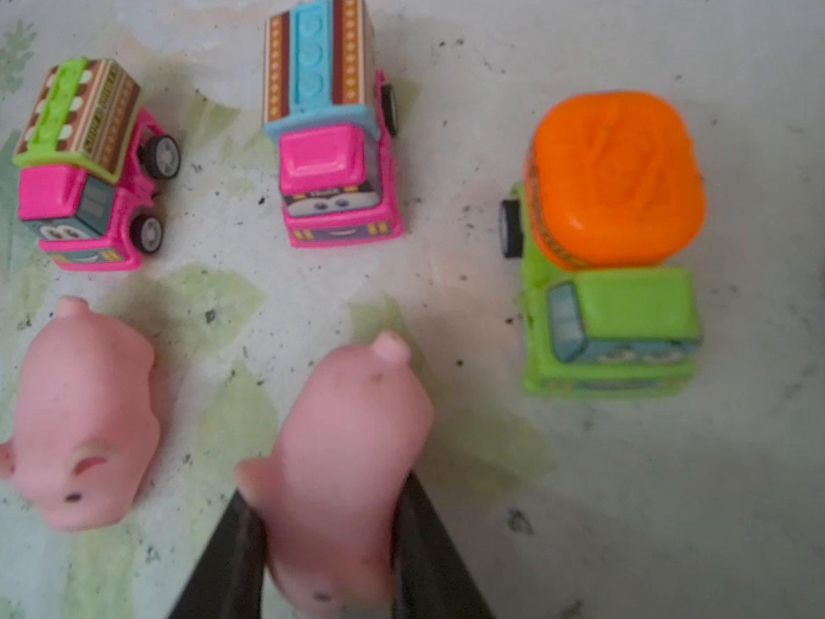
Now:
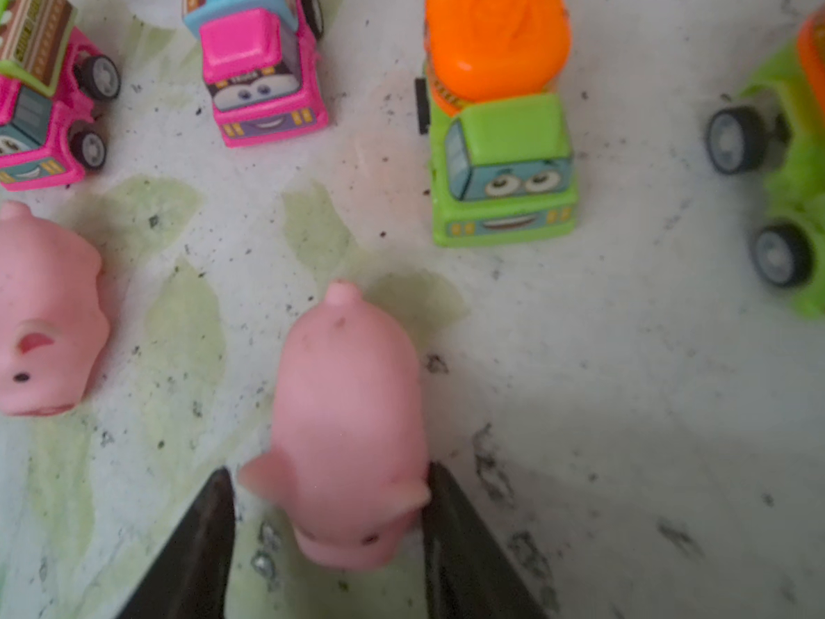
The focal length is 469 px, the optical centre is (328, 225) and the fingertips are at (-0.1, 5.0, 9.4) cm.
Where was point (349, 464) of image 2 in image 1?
out of view
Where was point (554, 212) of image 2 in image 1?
[667, 380]
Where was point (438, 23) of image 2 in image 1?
[551, 175]
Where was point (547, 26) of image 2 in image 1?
[681, 193]
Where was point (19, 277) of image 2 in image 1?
[77, 386]
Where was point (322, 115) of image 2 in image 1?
[398, 226]
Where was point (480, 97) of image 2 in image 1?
[599, 262]
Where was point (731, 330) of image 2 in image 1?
out of view
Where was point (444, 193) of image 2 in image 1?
[544, 349]
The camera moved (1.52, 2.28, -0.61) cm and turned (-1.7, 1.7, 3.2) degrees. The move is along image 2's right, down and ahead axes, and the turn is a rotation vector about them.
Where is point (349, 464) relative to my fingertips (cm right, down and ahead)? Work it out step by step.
Match in image 1: out of view, so can't triangulate
Depth by eye ~ 8.2 cm
Right of the camera ~ 0.4 cm
Down from the camera ~ 3.9 cm
From the fingertips = (right, down, depth) - fingertips = (0.4, 3.9, 8.2) - (-0.1, 5.0, 9.4) = (0.5, -1.1, -1.2) cm
Is that point where the fingertips would close? maybe
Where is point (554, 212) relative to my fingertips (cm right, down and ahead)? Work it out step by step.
Match in image 1: (667, 380)
Lens distortion: small
Without the rotation = (667, 380) rotated by (1.7, -1.7, -3.2) degrees = (651, 344)
Shift in y = 344 - 212 = 132 px
Pixels from centre = 344 - 225 = 119 px
Depth = (focal length * move down - pixels from centre * move ahead) / shift = (469 * 2.28 - 119 * (-0.61)) / 132 = (1069.32 - (-72.59)) / 132 = 1141.91 / 132 = 8.7 cm
Right of the camera = (x - centre x) * depth / focal length = (554 - 328) * 8.7 / 469 = 4.2 cm
Down from the camera = (y - centre y) * depth / focal length = (212 - 225) * 8.7 / 469 = -0.2 cm
From the fingertips = (right, down, depth) - fingertips = (4.2, -0.2, 8.7) - (-0.1, 5.0, 9.4) = (4.3, -5.2, -0.7) cm
Is that point where the fingertips would close? no
